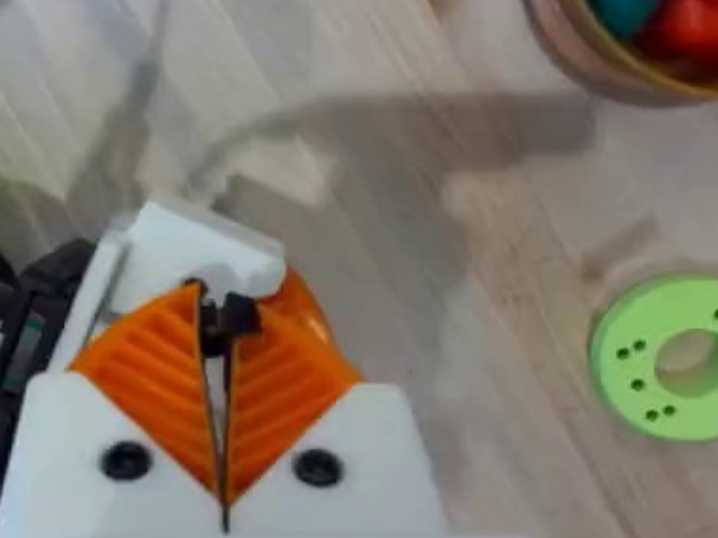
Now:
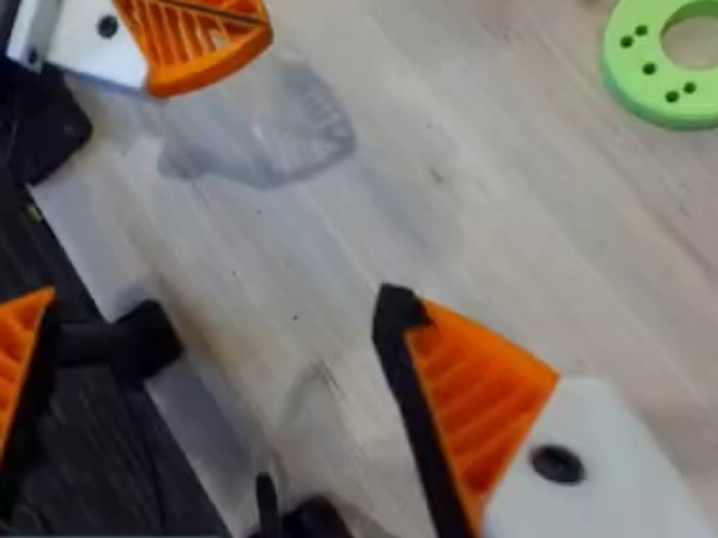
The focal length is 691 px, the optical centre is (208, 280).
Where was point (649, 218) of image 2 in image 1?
[599, 496]
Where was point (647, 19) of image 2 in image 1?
[647, 335]
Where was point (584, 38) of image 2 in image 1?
[579, 317]
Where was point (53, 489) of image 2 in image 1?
out of view
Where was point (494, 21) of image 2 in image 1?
[493, 278]
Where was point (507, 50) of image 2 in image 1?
[501, 311]
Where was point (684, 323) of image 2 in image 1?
out of view
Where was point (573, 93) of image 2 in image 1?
[557, 369]
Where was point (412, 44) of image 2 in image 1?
[404, 282]
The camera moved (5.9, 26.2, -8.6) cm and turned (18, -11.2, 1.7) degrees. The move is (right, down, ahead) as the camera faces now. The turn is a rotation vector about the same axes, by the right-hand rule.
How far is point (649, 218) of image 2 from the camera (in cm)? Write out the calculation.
Match in image 1: (599, 496)
Lens distortion: small
Without the rotation = (599, 496) rotated by (-18, 11.2, -1.7) degrees = (918, 817)
Disparity in y = 817 − 218 = 599 px
Pixels from centre = 817 − 280 = 537 px
Depth = (focal length × move down − pixels from centre × move ahead) / disparity = (691 × 26.2 − 537 × (-8.6)) / 599 = (18104.2 − (-4618.2)) / 599 = 22722.4 / 599 = 37.9 cm
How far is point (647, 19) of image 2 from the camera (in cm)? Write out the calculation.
Match in image 1: (647, 335)
Lens distortion: small
Without the rotation = (647, 335) rotated by (-18, 11.2, -1.7) degrees = (925, 580)
Disparity in y = 580 − 19 = 561 px
Pixels from centre = 580 − 280 = 300 px
Depth = (focal length × move down − pixels from centre × move ahead) / disparity = (691 × 26.2 − 300 × (-8.6)) / 561 = (18104.2 − (-2580)) / 561 = 20684.2 / 561 = 36.9 cm
